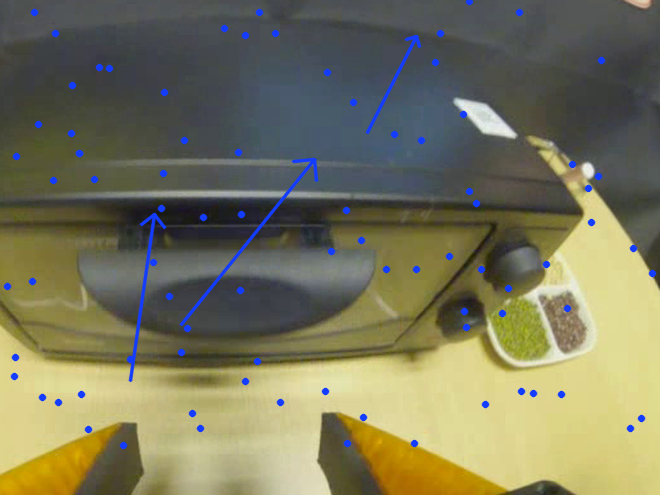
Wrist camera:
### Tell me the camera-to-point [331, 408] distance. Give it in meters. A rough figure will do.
About 0.26 metres

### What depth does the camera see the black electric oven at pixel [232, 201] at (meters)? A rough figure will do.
About 0.13 metres

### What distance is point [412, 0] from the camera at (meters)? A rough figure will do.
About 0.42 metres

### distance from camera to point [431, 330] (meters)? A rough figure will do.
About 0.26 metres

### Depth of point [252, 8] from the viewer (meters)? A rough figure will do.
About 0.40 metres

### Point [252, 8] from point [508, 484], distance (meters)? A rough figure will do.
About 0.58 metres

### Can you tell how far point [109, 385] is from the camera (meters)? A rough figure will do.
About 0.23 metres

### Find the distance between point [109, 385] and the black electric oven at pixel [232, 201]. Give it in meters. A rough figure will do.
About 0.20 metres

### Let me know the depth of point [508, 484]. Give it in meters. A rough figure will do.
About 0.25 metres

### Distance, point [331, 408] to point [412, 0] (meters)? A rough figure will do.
About 0.51 metres

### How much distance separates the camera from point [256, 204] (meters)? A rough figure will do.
About 0.13 metres

